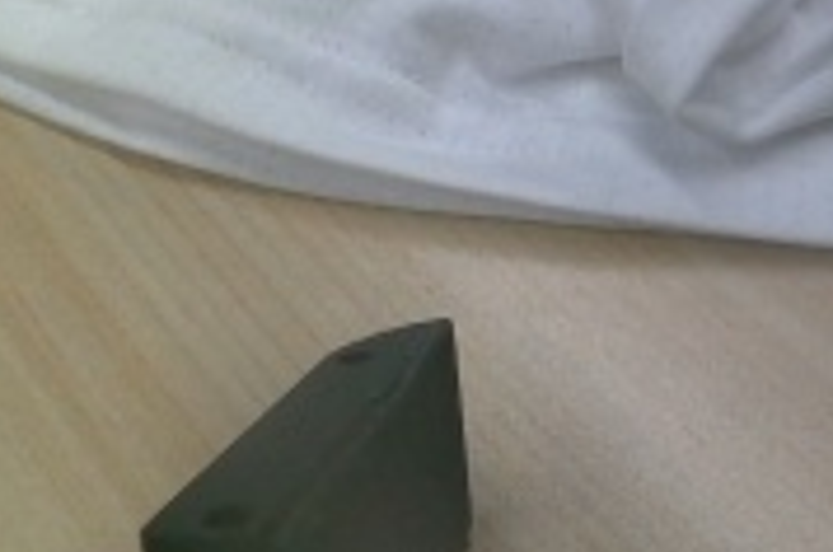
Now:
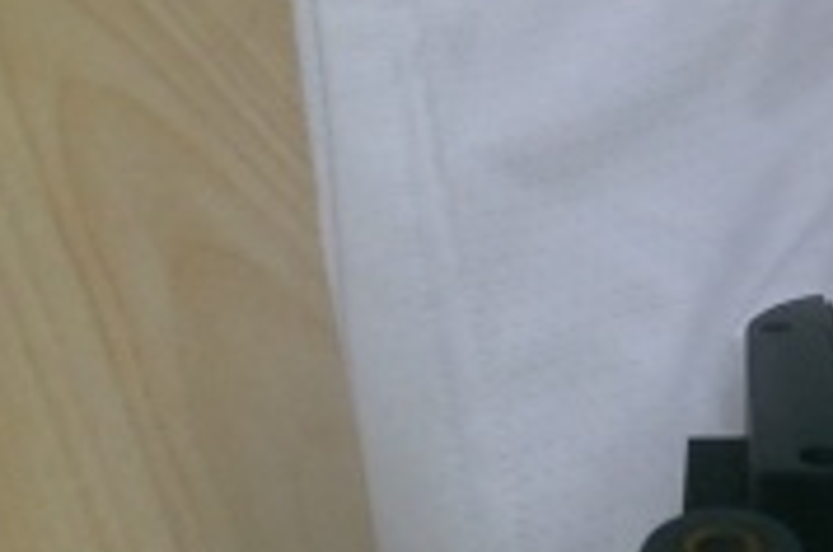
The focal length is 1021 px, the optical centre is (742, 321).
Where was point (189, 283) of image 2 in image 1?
out of view
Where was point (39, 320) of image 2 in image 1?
out of view
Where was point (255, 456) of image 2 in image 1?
out of view
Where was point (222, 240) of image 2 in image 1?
out of view
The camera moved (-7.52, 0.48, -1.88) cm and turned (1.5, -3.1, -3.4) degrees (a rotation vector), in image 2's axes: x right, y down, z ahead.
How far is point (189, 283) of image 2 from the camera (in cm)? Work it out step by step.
Same point in image 1: out of view, so can't triangulate
Depth by eye ≈ 14.1 cm
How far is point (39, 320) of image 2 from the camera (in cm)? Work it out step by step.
Same point in image 1: out of view, so can't triangulate
Depth by eye ≈ 13.8 cm
